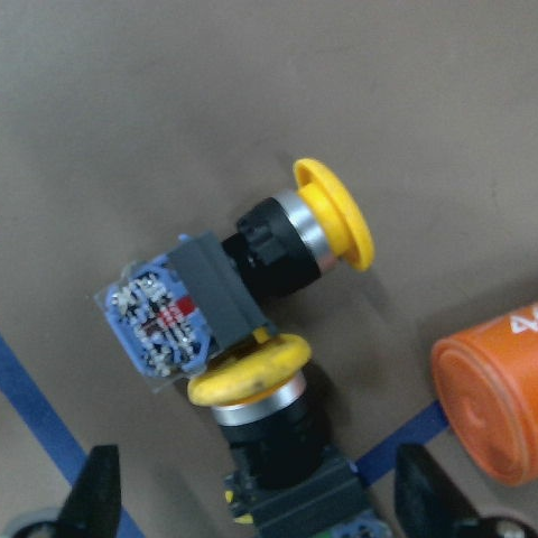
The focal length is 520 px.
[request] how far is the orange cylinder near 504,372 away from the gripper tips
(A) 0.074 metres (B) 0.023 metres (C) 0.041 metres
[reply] A
